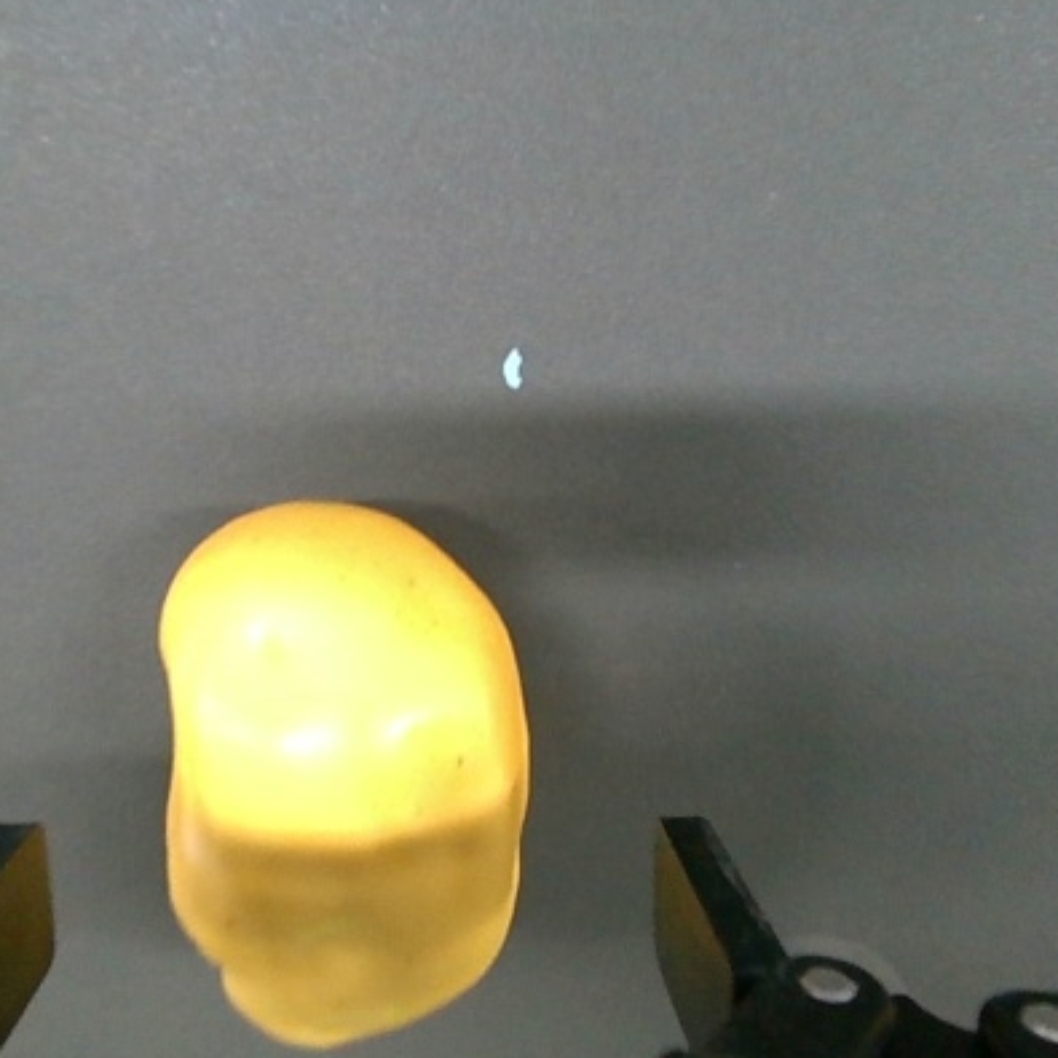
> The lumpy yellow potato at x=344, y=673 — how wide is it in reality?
Roughly 0.056 metres.
